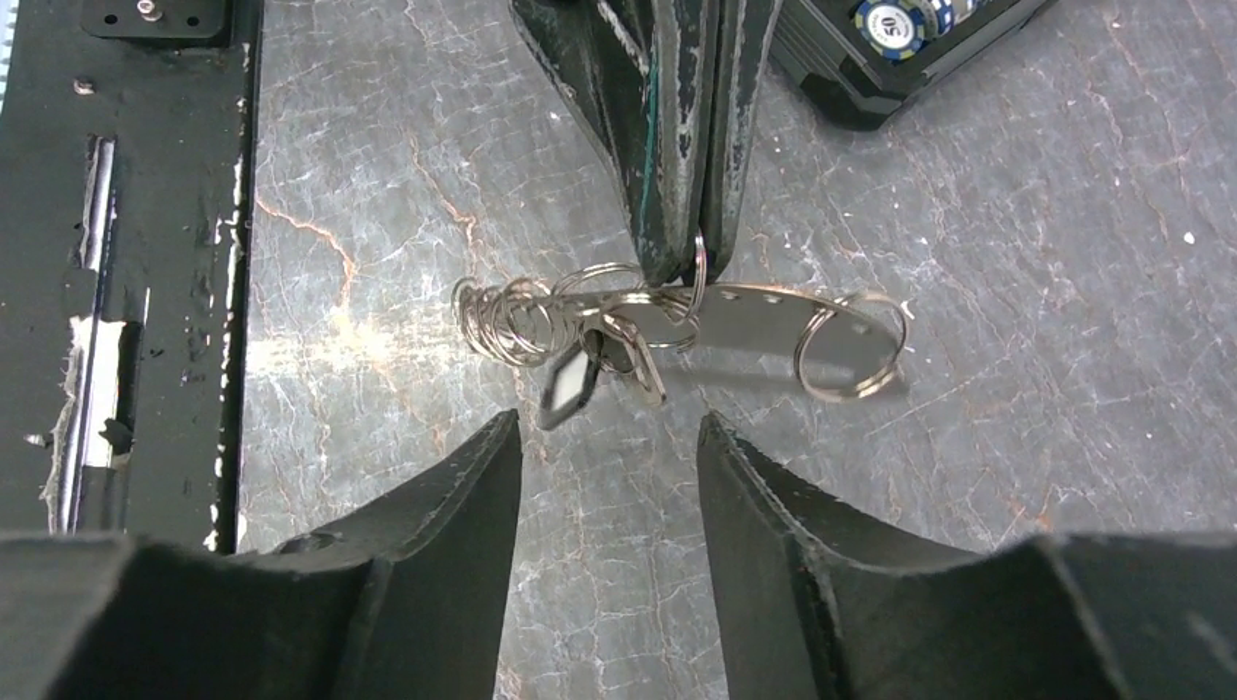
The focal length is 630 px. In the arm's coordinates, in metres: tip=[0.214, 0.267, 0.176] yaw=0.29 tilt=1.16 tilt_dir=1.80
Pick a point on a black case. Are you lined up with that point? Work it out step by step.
Black case: at (861, 86)
Spot straight below the gripper: (566, 476)
Error right in the picture ≈ 0.148 m
Error up in the picture ≈ 0.199 m
Picture right, in the arm's axes = (cos(yaw), sin(yaw)) = (cos(0.29), sin(0.29)) = (0.958, 0.286)
Picture up, in the arm's axes = (-sin(yaw), cos(yaw)) = (-0.286, 0.958)
Move = error right × picture right + error up × picture up = 0.148 × (0.958, 0.286) + 0.199 × (-0.286, 0.958) = (0.085, 0.233) m
Goal = tip + move = (0.214, 0.267) + (0.085, 0.233) = (0.299, 0.500) m
Distance to move = √(0.085² + 0.233²) = 0.248 m
Lined up (within 0.02 m)? 0.248 ≥ 0.02, so no
